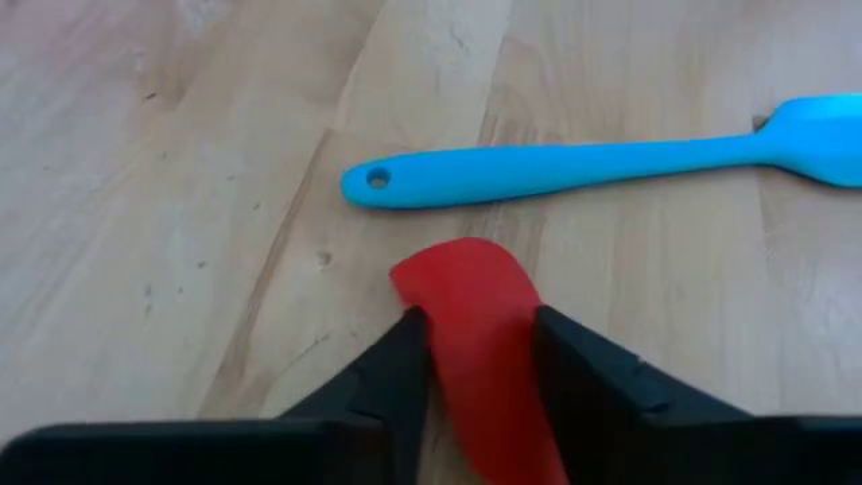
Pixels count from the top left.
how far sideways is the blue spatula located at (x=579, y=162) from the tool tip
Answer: Right 2.7 cm
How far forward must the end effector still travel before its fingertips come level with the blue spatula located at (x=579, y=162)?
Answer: 1.5 cm
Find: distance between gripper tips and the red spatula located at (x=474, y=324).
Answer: 1.3 cm
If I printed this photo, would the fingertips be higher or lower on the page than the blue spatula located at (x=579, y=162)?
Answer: Lower
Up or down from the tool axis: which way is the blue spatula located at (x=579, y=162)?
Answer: Up
